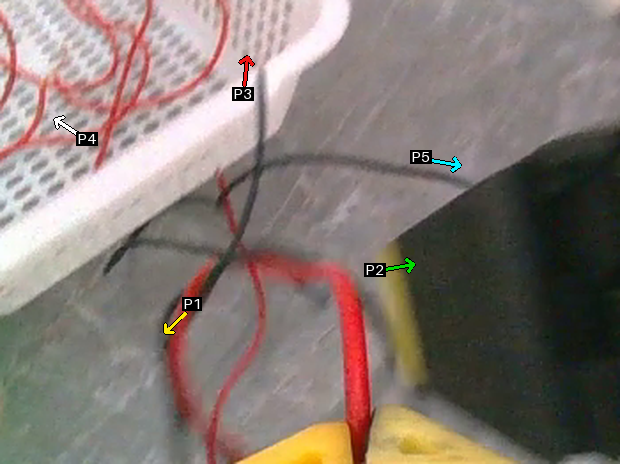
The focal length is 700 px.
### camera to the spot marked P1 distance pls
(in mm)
~369 mm.

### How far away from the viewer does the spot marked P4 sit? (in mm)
~423 mm.

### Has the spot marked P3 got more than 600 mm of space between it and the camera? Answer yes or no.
No.

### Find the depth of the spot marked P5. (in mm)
~403 mm.

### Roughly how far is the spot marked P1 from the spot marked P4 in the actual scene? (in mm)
~151 mm.

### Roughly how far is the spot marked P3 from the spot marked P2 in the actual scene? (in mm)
~301 mm.

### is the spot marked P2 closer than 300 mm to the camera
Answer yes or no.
Yes.

